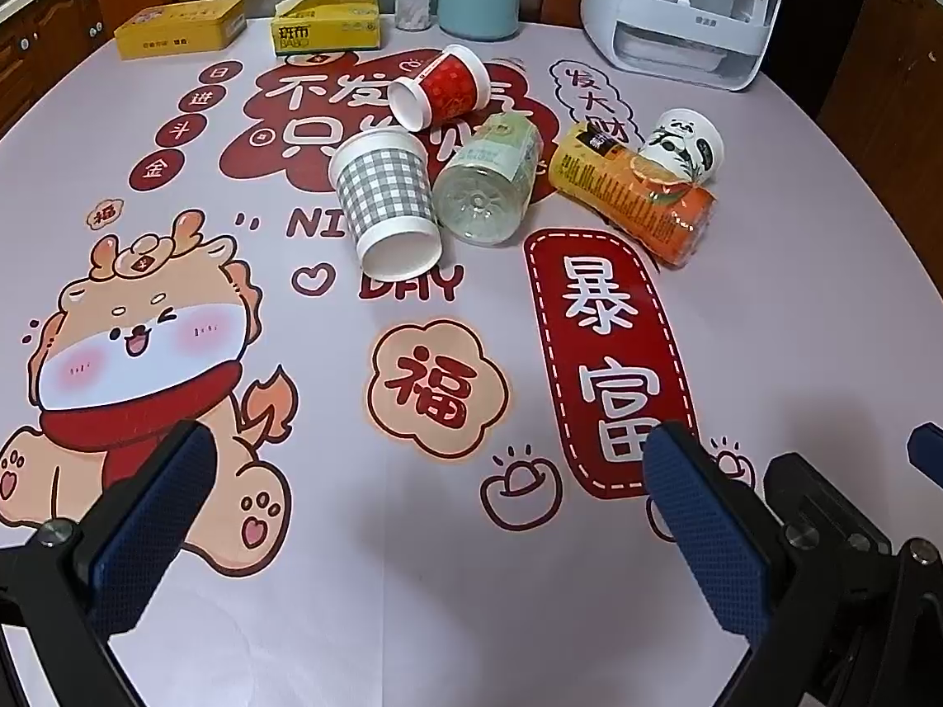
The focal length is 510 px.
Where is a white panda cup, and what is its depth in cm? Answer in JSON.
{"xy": [686, 141], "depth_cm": 37.8}
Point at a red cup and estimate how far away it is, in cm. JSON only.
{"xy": [452, 86], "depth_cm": 43.5}
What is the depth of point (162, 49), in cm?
59.5
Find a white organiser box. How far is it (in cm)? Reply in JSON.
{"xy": [644, 33], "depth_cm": 55.4}
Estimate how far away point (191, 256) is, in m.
0.350
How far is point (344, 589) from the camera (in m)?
0.213
